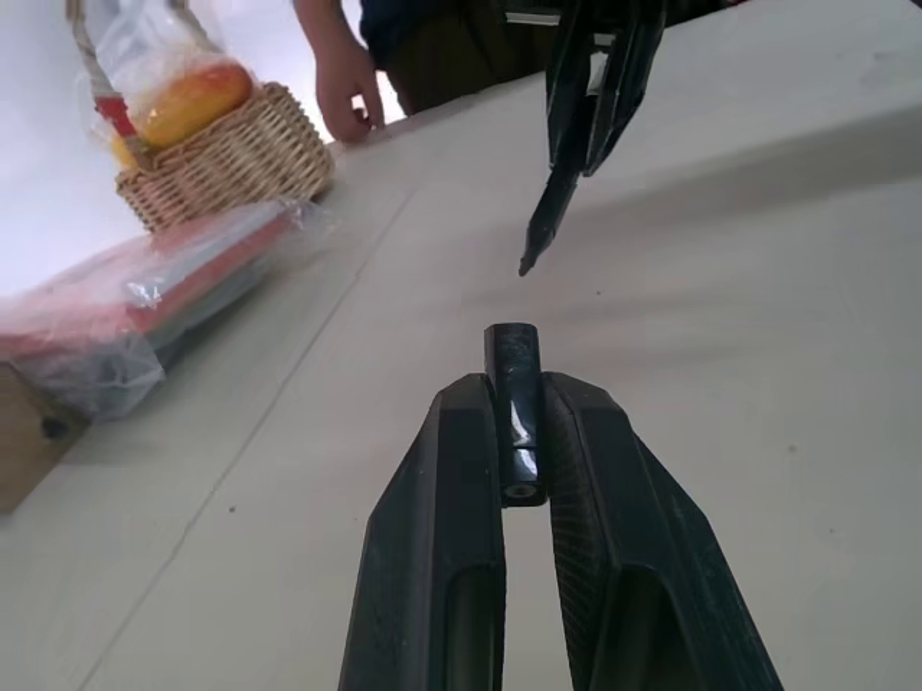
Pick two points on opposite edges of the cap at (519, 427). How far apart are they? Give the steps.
Real size ≈ 3.2 cm
Opposite edges: (508, 322), (528, 505)
Size in the image = √((528 - 508)² + (505 - 322)²) = 184 px
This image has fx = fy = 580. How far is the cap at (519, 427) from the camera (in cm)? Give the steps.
Distance from the camera = focal length × real size / size in the image = 580 × 3.2 / 184 = 10.1 cm
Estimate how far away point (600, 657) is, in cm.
6.4
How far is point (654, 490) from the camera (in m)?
0.068
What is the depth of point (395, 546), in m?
0.063
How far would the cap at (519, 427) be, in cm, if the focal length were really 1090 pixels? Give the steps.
Distance from the camera = focal length × real size / size in the image = 1090 × 3.2 / 184 = 19.0 cm
